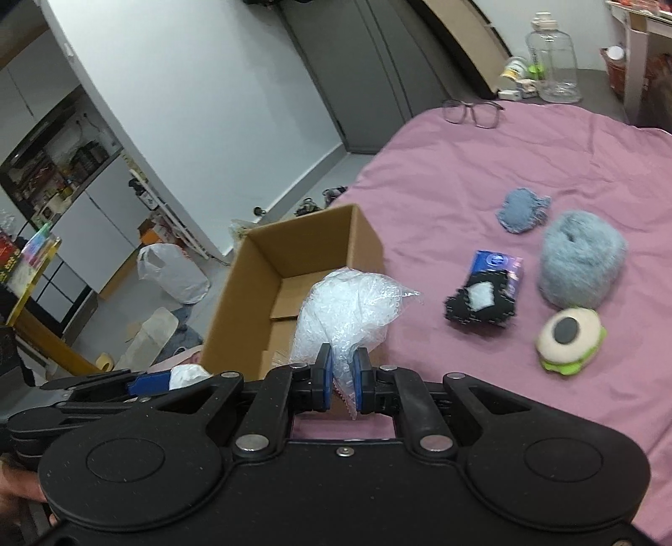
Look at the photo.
Estimate the extra distance from the camera to the point at column 167, row 287 compared with the point at column 282, row 256. Answer in a sentence. Taking the point at column 282, row 256 as the reference, the point at column 167, row 287 is farther away by 821 millimetres.
How far is it from the point at column 424, row 51 over to the point at column 182, row 284? Answer in a sentence. distance from the point at column 424, row 51 to the point at column 182, row 284 is roughly 1262 millimetres
For this image, is the point at column 424, row 51 less than 1000 millimetres away from the camera? Write 1 for yes and 0 for no. 1
How far back from the lens is the point at column 182, row 284? Answer in a sentence. In camera coordinates, the point at column 182, row 284 has a depth of 1253 millimetres.
Which is further off, the point at column 203, row 108 or the point at column 361, row 156? Answer in a sentence. Of the point at column 203, row 108 and the point at column 361, row 156, the one sitting further away is the point at column 361, row 156.
